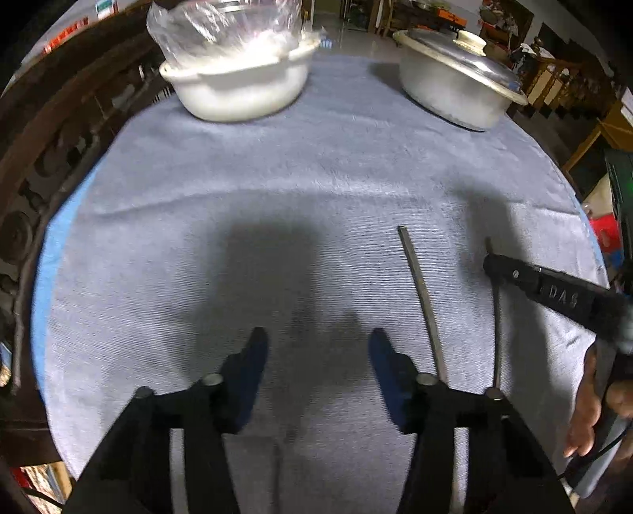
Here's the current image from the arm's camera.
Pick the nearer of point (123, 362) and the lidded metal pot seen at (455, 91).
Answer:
point (123, 362)
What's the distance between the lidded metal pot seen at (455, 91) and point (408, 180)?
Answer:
0.172 metres
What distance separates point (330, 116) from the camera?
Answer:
0.233 metres
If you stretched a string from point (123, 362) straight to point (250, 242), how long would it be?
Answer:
0.135 metres
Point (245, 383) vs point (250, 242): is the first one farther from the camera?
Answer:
no
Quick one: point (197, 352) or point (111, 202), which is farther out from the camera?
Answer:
point (111, 202)
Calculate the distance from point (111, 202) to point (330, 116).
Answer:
0.255 metres
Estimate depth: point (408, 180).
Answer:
0.202 metres
